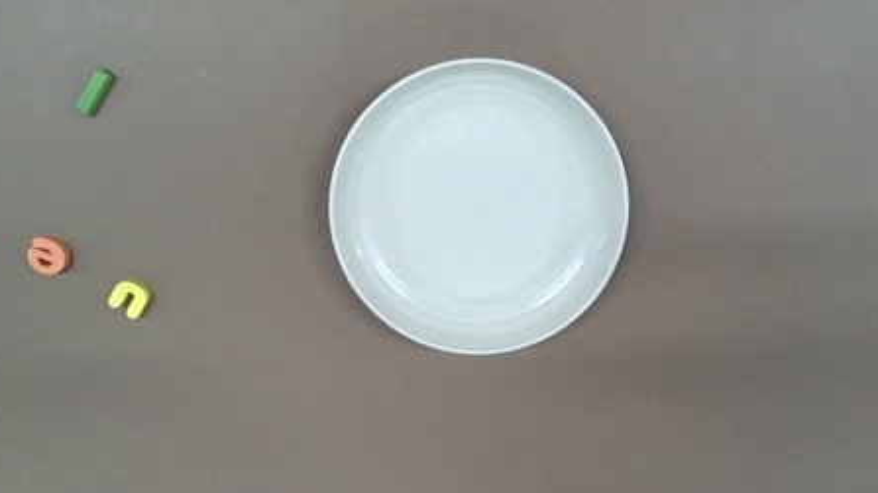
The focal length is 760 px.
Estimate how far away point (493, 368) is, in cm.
55.9
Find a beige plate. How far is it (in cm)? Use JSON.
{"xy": [480, 205], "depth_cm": 52.0}
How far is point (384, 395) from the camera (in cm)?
56.3
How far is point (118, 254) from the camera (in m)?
0.527
